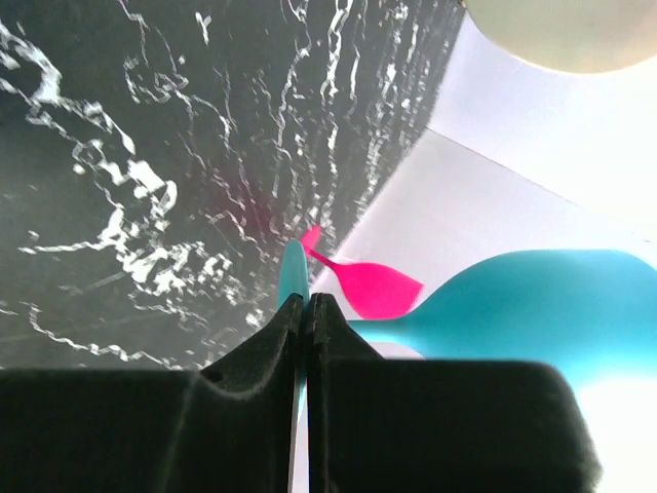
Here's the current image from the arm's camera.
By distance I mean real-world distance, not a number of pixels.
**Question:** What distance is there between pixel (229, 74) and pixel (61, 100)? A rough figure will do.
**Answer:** 4 inches

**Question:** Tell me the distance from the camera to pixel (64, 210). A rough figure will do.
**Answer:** 7 inches

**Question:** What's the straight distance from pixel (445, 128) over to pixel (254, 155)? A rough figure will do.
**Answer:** 27 inches

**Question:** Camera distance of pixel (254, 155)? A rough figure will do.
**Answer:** 12 inches

